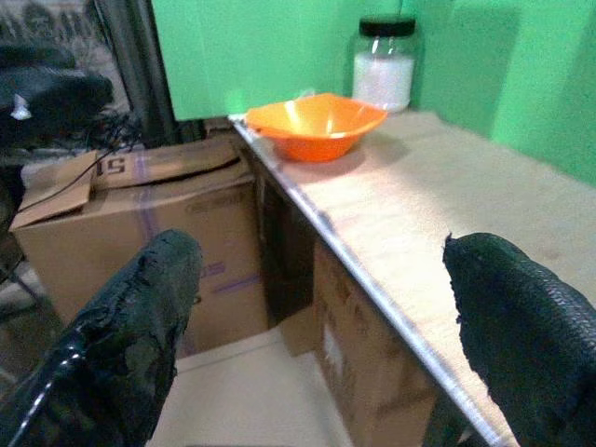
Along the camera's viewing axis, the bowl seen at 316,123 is 59.1 cm out.
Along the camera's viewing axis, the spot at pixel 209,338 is 92.3 cm out.
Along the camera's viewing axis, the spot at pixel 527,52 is 49.6 cm out.
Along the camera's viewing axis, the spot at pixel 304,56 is 70.2 cm out.
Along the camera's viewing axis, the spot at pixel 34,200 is 74.7 cm out.
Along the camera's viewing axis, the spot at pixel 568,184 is 43.2 cm out.
